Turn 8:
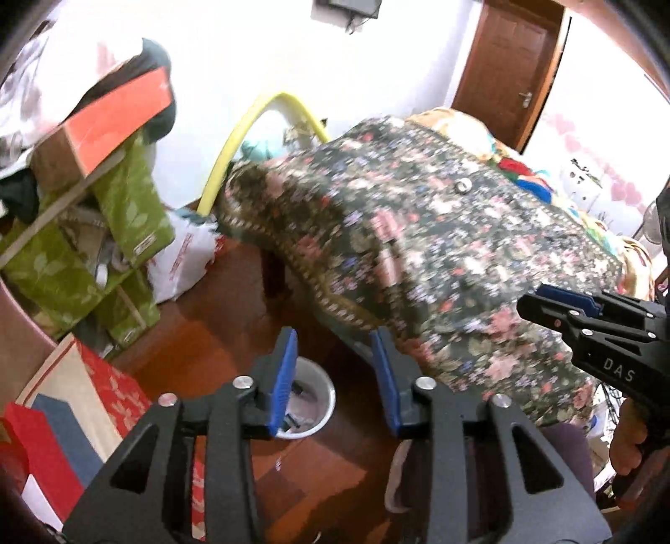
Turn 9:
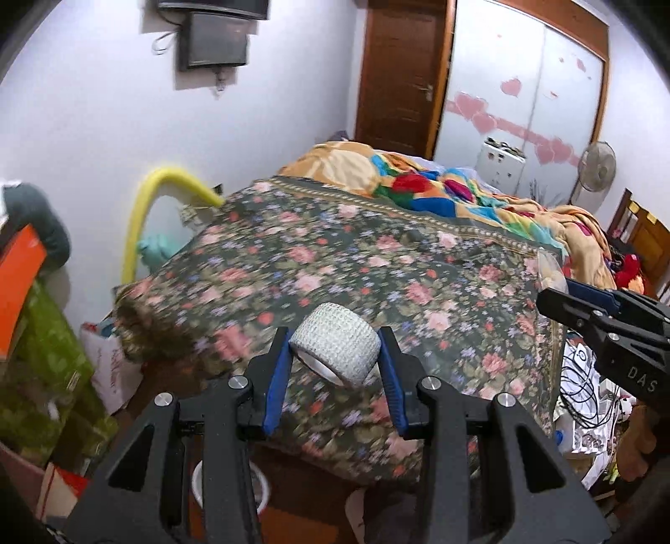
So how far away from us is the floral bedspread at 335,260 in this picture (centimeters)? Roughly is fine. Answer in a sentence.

Relative to the camera, the floral bedspread at 335,260 sits at a depth of 57 cm.

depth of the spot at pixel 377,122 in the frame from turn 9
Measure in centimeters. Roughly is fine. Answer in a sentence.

The picture puts the spot at pixel 377,122 in the frame from turn 9 at a depth of 251 cm.

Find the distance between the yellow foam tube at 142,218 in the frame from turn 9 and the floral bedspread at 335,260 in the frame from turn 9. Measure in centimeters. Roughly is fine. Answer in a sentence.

The distance of the yellow foam tube at 142,218 in the frame from turn 9 from the floral bedspread at 335,260 in the frame from turn 9 is about 86 cm.

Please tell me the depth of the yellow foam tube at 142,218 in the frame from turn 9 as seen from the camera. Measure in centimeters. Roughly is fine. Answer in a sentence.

The camera is separated from the yellow foam tube at 142,218 in the frame from turn 9 by 83 cm.

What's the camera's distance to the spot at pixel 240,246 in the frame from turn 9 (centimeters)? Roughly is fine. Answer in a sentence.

The estimated depth of the spot at pixel 240,246 in the frame from turn 9 from the camera is 55 cm.

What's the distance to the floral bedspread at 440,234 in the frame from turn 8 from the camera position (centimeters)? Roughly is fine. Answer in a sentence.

The picture puts the floral bedspread at 440,234 in the frame from turn 8 at a depth of 44 cm.

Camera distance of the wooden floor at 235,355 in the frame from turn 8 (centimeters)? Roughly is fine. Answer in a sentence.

The wooden floor at 235,355 in the frame from turn 8 appears at a camera distance of 69 cm.

